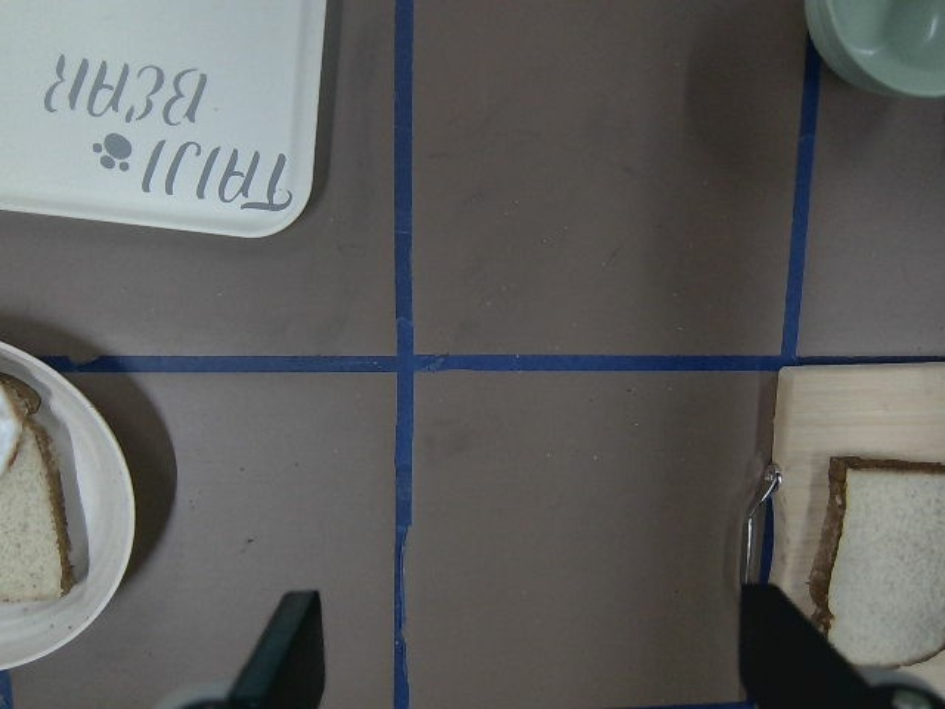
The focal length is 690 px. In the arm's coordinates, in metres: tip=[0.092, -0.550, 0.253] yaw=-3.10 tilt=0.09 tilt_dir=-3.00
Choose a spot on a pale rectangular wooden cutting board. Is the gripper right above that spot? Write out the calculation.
Pale rectangular wooden cutting board: pixel (861, 409)
Spot straight below the gripper: (460, 409)
Gap right in the image ≈ 0.244 m
Gap up in the image ≈ -0.008 m
Image right, in the arm's axes = (cos(yaw), sin(yaw)) = (cos(-3.10), sin(-3.10)) = (-0.999, -0.042)
Image up, in the arm's axes = (-sin(yaw), cos(yaw)) = (0.042, -0.999)
Move = gap right × image right + gap up × image up = 0.244 × (-0.999, -0.042) + (-0.008) × (0.042, -0.999) = (-0.244, -0.002) m
New position = tip + move = (0.092, -0.550) + (-0.244, -0.002) = (-0.152, -0.552) m
Length of the move = √((-0.244)² + (-0.002)²) = 0.244 m
Lined up (within 0.02 m)? 0.244 ≥ 0.02, so no
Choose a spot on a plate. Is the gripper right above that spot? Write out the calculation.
Plate: pixel (93, 471)
Spot straight below the gripper: (460, 409)
Gap right in the image ≈ -0.211 m
Gap up in the image ≈ -0.027 m
Image right, in the arm's axes = (cos(yaw), sin(yaw)) = (cos(-3.10), sin(-3.10)) = (-0.999, -0.042)
Image up, in the arm's axes = (-sin(yaw), cos(yaw)) = (0.042, -0.999)
Move = gap right × image right + gap up × image up = -0.211 × (-0.999, -0.042) + (-0.027) × (0.042, -0.999) = (0.210, 0.036) m
New position = tip + move = (0.092, -0.550) + (0.210, 0.036) = (0.302, -0.514) m
Length of the move = √(0.210² + 0.036²) = 0.213 m
Lined up (within 0.02 m)? 0.213 ≥ 0.02, so no
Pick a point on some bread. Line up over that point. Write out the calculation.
Bread: pixel (877, 575)
Spot straight below the gripper: (460, 409)
Gap right in the image ≈ 0.256 m
Gap up in the image ≈ -0.112 m
Image right, in the arm's axes = (cos(yaw), sin(yaw)) = (cos(-3.10), sin(-3.10)) = (-0.999, -0.042)
Image up, in the arm's axes = (-sin(yaw), cos(yaw)) = (0.042, -0.999)
Move = gap right × image right + gap up × image up = 0.256 × (-0.999, -0.042) + (-0.112) × (0.042, -0.999) = (-0.260, 0.101) m
New position = tip + move = (0.092, -0.550) + (-0.260, 0.101) = (-0.168, -0.449) m
Length of the move = √((-0.260)² + 0.101²) = 0.279 m
Lined up to begin with (within 0.02 m)? 0.279 ≥ 0.02, so no
